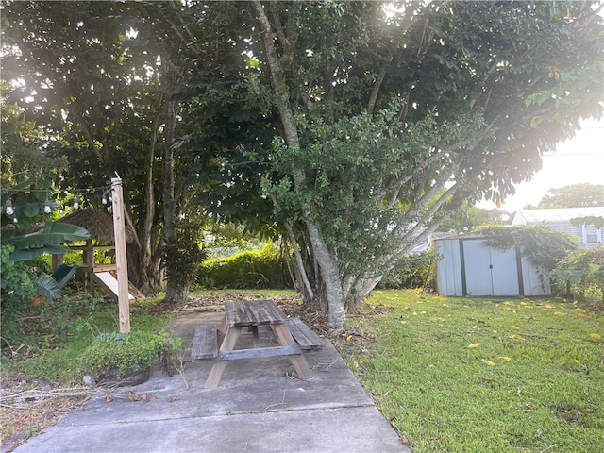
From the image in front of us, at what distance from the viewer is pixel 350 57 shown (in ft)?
22.2

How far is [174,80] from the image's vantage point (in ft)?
30.0

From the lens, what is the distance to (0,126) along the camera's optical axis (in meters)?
6.83

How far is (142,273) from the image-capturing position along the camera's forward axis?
12.9m

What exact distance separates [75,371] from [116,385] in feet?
2.59

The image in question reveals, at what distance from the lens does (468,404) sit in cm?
373

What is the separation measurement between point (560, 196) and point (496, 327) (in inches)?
1336

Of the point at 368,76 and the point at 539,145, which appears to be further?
the point at 539,145

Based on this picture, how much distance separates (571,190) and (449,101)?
1306 inches

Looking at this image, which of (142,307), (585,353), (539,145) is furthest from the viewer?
(142,307)

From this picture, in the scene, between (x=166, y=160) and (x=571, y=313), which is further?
(x=166, y=160)

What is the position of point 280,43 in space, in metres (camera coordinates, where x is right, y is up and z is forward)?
(-0.35, 3.02, 7.02)

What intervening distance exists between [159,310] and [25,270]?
4.39 metres

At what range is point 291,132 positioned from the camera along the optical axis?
6.45 m

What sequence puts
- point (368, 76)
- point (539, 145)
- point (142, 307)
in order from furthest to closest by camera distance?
point (142, 307) > point (539, 145) > point (368, 76)

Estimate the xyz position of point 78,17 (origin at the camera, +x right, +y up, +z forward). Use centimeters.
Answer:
(-428, 401, 814)

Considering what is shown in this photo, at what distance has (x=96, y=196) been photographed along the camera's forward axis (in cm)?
1126

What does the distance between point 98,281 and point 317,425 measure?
9128 mm

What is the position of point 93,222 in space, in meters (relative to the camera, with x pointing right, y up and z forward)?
(-5.18, 0.11, 10.57)

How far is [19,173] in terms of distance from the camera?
6672 mm

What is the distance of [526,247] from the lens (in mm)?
10477

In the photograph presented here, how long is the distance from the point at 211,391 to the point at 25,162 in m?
5.01

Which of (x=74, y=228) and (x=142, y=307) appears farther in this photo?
(x=142, y=307)
